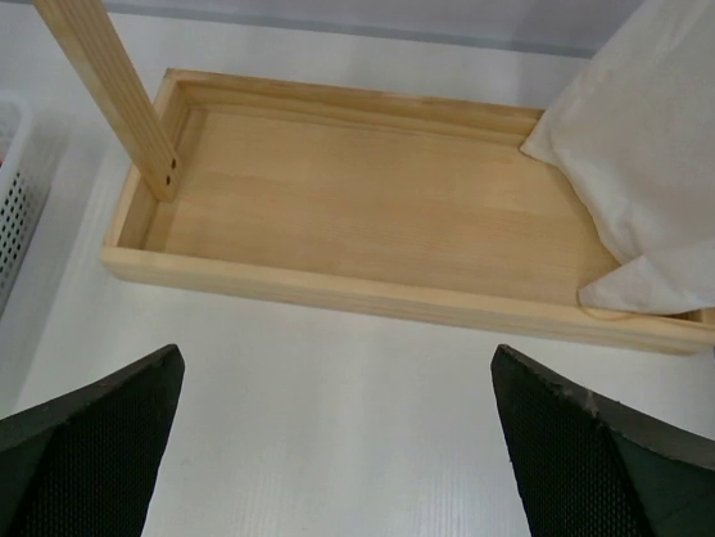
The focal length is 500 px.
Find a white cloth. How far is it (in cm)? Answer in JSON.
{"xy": [651, 134], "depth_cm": 43.8}
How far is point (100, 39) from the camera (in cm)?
36.9
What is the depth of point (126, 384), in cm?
11.1
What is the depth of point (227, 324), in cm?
49.3
